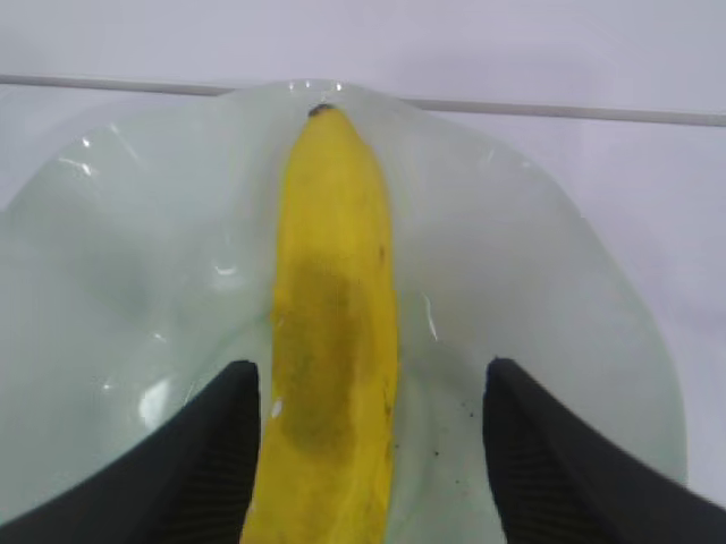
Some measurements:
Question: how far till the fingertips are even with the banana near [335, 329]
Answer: Something like 39 millimetres.

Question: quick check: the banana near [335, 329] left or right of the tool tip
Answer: Going by the photo, left.

